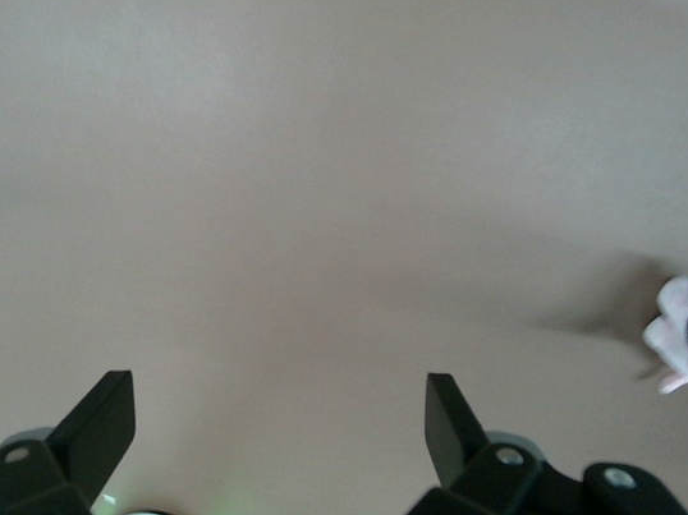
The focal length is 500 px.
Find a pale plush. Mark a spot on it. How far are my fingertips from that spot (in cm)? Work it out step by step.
Where the fingertips would meet: pixel (279, 402), depth ≈ 16.4 cm
Pale plush: pixel (684, 338), depth ≈ 58.3 cm
Ahead = object depth − fingertip depth = 58.3 − 16.4 = 41.9 cm
Right of the fingertips ≈ 45.4 cm
Down from the fingertips ≈ 8.4 cm
Total distance = √(ahead² + right² + down²) = √(41.9² + 45.4² + 8.4²) = 62.3 cm
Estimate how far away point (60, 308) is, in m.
0.66
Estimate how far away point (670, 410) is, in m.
0.66
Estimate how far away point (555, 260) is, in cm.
62.9
